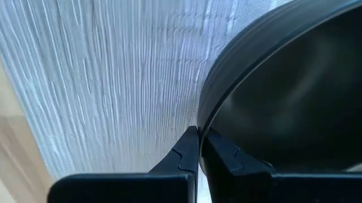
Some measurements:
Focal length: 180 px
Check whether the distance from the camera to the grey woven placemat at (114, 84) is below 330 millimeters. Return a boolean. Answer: true
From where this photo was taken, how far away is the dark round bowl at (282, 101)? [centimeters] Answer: about 13.3 centimeters
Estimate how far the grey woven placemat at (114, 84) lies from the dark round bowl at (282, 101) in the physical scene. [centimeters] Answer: about 12.6 centimeters
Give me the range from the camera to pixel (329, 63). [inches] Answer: about 4.6 inches
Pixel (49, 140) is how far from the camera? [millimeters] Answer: about 155 millimeters
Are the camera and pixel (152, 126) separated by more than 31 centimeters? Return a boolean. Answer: false
